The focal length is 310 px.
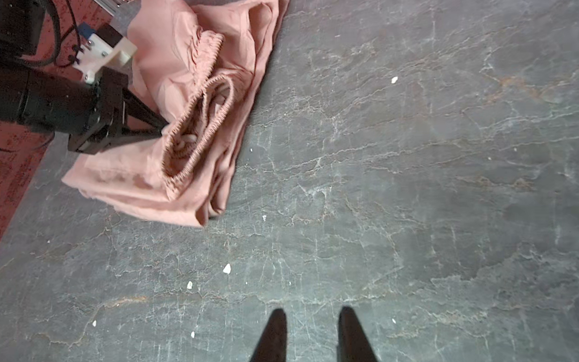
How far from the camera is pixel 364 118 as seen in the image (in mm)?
300

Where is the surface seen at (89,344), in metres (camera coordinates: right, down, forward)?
(-0.224, 0.170, 0.385)

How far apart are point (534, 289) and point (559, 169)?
8.0cm

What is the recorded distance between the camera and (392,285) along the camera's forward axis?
24.2 cm

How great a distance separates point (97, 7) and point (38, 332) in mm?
647

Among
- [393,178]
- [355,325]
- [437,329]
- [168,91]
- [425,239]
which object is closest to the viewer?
[355,325]

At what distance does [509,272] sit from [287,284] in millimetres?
171

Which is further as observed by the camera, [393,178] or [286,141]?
[286,141]

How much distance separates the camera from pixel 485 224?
0.222 meters

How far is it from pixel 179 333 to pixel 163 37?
1.224 feet

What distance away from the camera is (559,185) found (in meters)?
0.206

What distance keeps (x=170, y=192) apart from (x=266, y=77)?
0.172 meters

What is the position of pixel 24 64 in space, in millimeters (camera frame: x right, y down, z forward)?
(-263, -110, 317)

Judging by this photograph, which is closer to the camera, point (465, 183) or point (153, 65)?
point (465, 183)

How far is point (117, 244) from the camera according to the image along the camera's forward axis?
0.420 meters

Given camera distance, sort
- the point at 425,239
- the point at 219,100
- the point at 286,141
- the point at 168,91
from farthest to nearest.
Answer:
1. the point at 168,91
2. the point at 219,100
3. the point at 286,141
4. the point at 425,239

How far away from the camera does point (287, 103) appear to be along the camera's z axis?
1.168ft

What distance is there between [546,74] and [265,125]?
268mm

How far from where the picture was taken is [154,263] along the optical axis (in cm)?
37.7

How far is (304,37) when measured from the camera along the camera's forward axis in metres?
0.377

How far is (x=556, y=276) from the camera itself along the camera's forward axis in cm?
19.5

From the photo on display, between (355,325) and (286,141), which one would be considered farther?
(286,141)

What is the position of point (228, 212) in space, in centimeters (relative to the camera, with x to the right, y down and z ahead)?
(-6.5, 3.0, 34.7)
